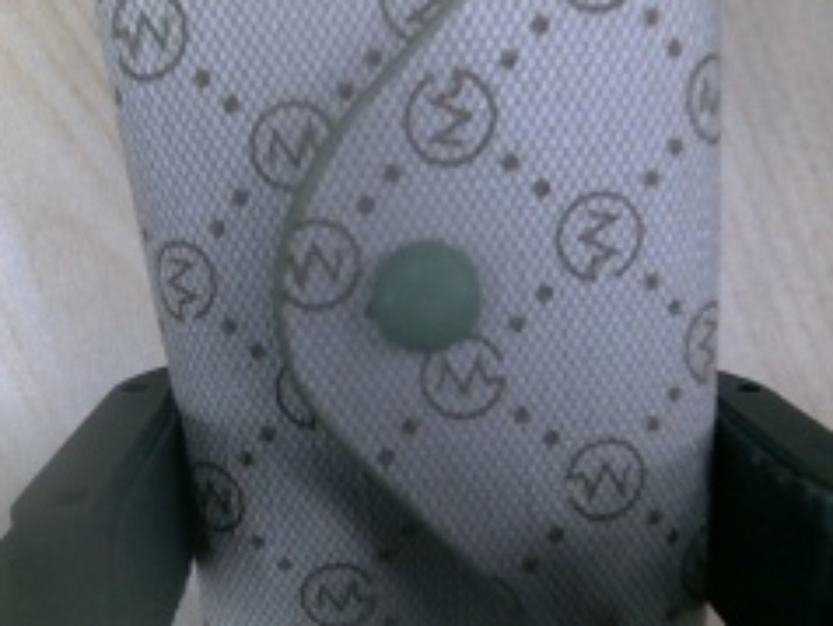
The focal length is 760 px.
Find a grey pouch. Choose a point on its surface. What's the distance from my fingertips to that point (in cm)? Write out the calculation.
Where the fingertips would meet: at (426, 414), depth ≈ 11.2 cm
Grey pouch: at (432, 267), depth ≈ 6.1 cm
Ahead = object depth - fingertip depth = 6.1 - 11.2 = -5.1 cm
Right of the fingertips ≈ -0.4 cm
Down from the fingertips ≈ -1.5 cm
Total distance = √(ahead² + right² + down²) = √((-5.1)² + (-0.4)² + (-1.5)²) = 5.3 cm
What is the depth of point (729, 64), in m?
0.093
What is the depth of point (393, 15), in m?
0.060
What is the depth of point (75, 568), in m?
0.063
